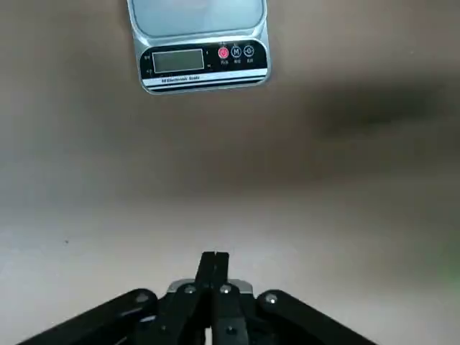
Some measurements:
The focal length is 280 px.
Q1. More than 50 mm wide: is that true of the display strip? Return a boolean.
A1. False

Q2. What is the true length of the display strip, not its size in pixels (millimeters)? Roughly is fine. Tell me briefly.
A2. About 54 mm, I think.

